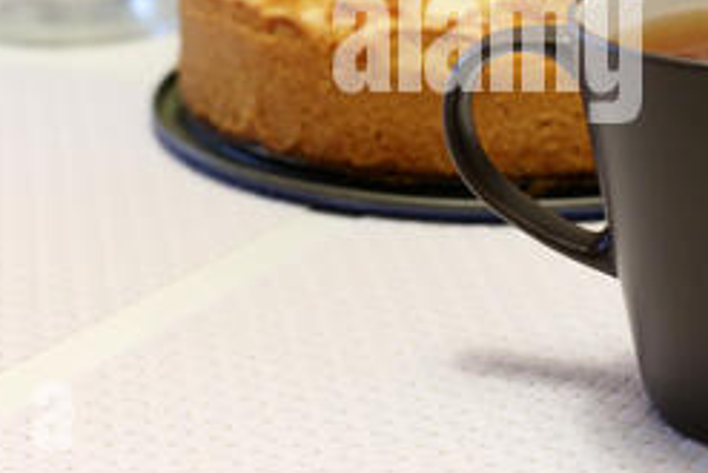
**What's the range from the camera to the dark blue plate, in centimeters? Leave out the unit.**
92.8

